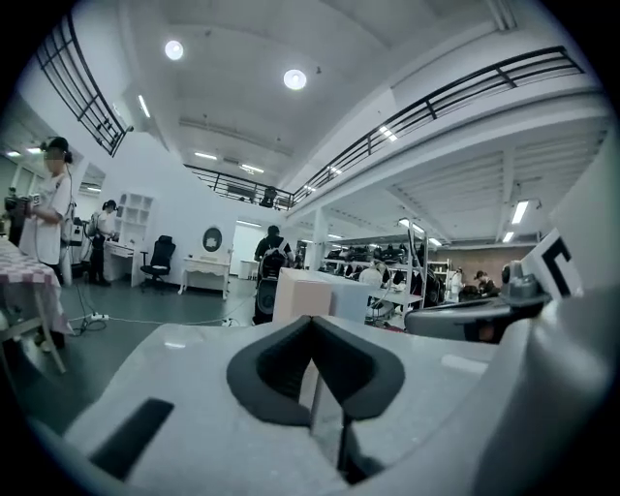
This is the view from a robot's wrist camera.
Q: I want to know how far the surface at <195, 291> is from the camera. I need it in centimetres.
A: 267.7 centimetres
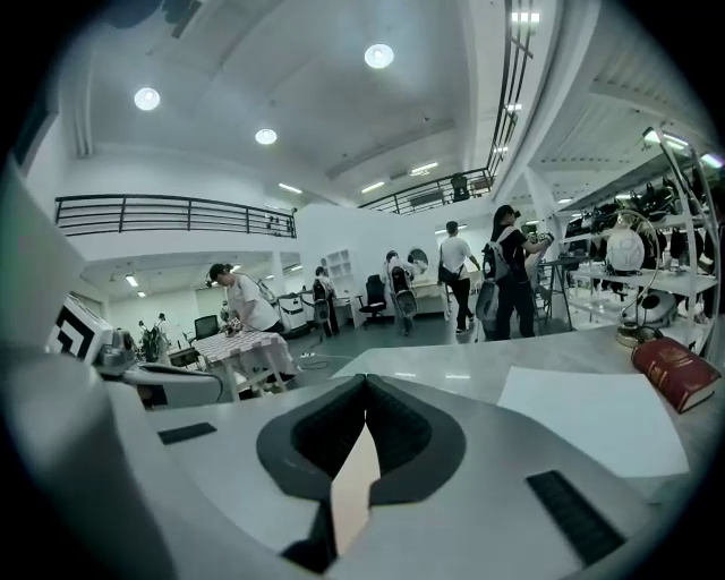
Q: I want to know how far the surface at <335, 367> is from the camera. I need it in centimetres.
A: 215.7 centimetres
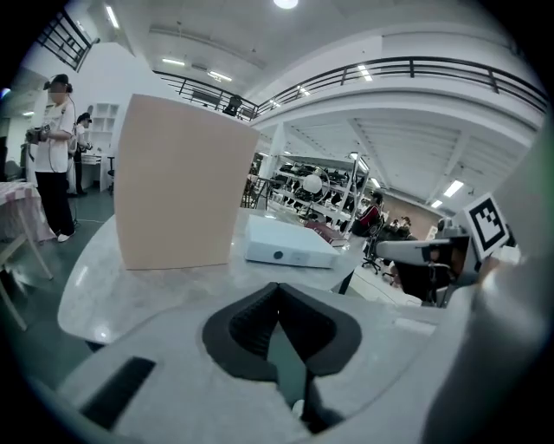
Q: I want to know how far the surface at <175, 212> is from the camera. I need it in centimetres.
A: 19.8 centimetres
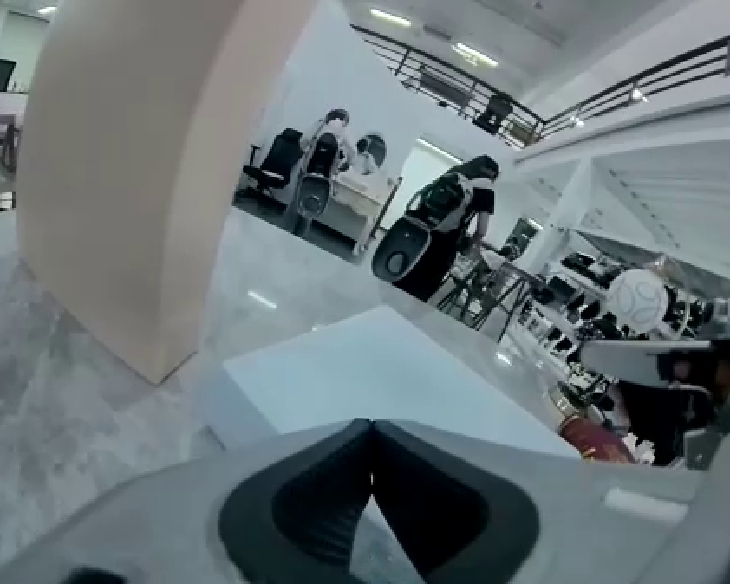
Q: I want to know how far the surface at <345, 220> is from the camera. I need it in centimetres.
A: 345.7 centimetres
